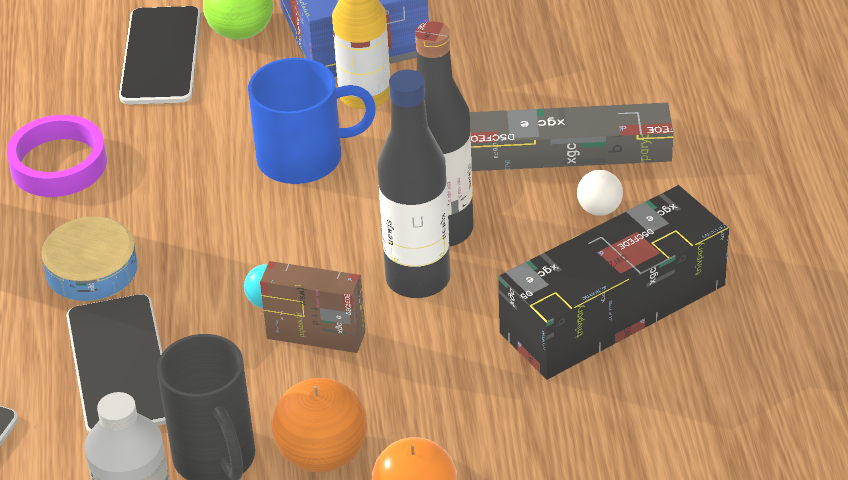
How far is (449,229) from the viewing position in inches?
83.84

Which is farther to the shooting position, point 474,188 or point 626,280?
point 474,188

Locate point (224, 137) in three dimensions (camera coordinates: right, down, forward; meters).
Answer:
(-0.197, -0.101, 2.271)

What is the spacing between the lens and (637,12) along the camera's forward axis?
2.39 metres

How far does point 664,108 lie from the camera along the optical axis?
2219 mm

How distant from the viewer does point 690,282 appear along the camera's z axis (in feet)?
6.75

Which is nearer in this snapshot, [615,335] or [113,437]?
[113,437]

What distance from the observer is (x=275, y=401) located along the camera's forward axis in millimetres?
2011

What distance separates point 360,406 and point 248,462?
0.11 m

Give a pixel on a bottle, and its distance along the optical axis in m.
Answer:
(124, 443), 1.824 m

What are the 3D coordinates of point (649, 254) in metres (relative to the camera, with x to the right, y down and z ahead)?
(0.198, 0.013, 2.022)

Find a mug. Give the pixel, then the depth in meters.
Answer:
[300,119], 2.163 meters

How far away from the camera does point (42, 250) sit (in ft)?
6.94

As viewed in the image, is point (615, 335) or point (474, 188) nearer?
point (615, 335)

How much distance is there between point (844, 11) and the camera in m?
2.38

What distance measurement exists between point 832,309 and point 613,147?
10.85 inches

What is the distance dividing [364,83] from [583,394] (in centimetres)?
44.1

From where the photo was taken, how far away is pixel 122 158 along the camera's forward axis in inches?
88.75

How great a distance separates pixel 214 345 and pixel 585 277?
1.083 feet
